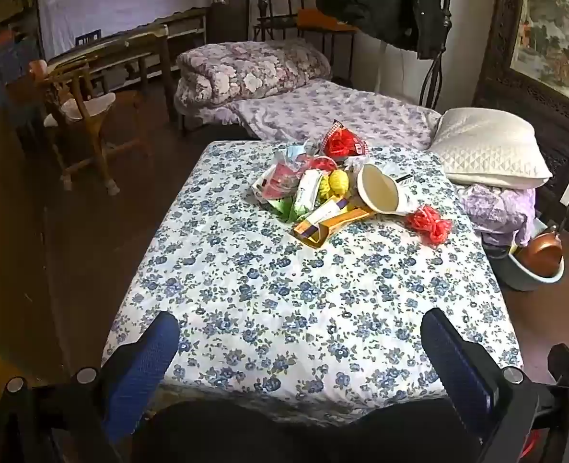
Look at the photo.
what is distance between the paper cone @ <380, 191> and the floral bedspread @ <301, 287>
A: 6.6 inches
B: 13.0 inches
A: 6.6 inches
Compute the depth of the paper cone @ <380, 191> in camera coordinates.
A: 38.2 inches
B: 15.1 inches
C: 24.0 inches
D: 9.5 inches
B: 15.1 inches
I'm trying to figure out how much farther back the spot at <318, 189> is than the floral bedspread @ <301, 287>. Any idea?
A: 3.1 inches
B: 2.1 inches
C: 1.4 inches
A: 3.1 inches
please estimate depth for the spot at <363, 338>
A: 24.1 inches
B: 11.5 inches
B: 11.5 inches
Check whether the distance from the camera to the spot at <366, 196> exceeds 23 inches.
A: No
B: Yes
A: No
